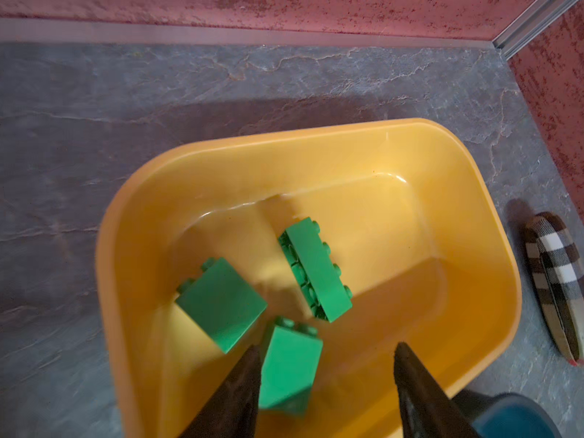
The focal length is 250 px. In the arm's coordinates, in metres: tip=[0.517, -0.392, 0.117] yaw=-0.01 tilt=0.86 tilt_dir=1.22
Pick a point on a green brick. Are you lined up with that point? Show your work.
Green brick: at (217, 298)
Spot straight below the gripper: (294, 338)
Offset right in the picture ≈ -0.044 m
Offset up in the picture ≈ 0.021 m
Picture right, in the arm's axes = (cos(yaw), sin(yaw)) = (cos(-0.01), sin(-0.01)) = (1.000, -0.010)
Picture up, in the arm's axes = (-sin(yaw), cos(yaw)) = (0.010, 1.000)
Move = offset right × picture right + offset up × picture up = -0.044 × (1.000, -0.010) + 0.021 × (0.010, 1.000) = (-0.044, 0.021) m
New position = tip + move = (0.517, -0.392) + (-0.044, 0.021) = (0.473, -0.371) m
Distance to move = √((-0.044)² + 0.021²) = 0.049 m
Lined up (within 0.02 m)? 0.049 ≥ 0.02, so no
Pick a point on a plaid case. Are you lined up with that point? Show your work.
Plaid case: at (560, 279)
Spot straight below the gripper: (294, 338)
Offset right in the picture ≈ 0.289 m
Offset up in the picture ≈ 0.041 m
Picture right, in the arm's axes = (cos(yaw), sin(yaw)) = (cos(-0.01), sin(-0.01)) = (1.000, -0.010)
Picture up, in the arm's axes = (-sin(yaw), cos(yaw)) = (0.010, 1.000)
Move = offset right × picture right + offset up × picture up = 0.289 × (1.000, -0.010) + 0.041 × (0.010, 1.000) = (0.289, 0.038) m
New position = tip + move = (0.517, -0.392) + (0.289, 0.038) = (0.806, -0.354) m
Distance to move = √(0.289² + 0.038²) = 0.291 m
Lined up (within 0.02 m)? 0.291 ≥ 0.02, so no
